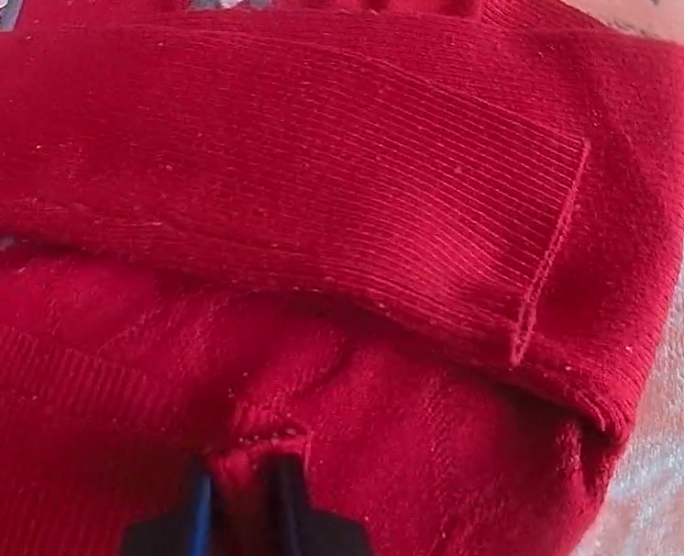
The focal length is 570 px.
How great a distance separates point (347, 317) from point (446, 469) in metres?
0.044

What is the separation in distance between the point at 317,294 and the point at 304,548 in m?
0.065

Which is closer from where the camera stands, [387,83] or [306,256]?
[306,256]

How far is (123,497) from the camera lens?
0.404ft

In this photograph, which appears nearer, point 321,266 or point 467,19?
point 321,266

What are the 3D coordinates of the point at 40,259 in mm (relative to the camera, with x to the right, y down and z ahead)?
(-91, -7, 155)

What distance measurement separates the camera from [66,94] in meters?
0.180

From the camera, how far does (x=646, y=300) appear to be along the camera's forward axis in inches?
5.27

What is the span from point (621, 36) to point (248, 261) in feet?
0.503

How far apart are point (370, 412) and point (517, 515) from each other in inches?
1.74

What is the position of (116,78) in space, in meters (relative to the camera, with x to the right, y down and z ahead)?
(-0.077, -0.073, 0.180)

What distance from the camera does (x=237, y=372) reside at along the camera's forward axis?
13.9 centimetres

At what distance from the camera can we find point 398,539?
119 mm

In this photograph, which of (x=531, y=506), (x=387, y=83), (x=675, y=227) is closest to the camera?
(x=531, y=506)

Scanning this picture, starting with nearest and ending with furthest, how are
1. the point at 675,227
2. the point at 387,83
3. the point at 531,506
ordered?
the point at 531,506 < the point at 675,227 < the point at 387,83

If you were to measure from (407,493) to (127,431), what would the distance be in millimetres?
72

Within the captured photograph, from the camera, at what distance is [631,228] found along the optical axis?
146mm

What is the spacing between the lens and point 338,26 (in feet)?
0.603

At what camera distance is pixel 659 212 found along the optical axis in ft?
0.479

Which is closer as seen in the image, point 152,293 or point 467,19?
point 152,293

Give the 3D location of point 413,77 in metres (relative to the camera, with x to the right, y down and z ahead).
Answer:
(0.024, -0.062, 0.166)

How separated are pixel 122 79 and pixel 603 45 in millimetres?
167

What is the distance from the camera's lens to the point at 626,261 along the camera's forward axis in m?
0.141
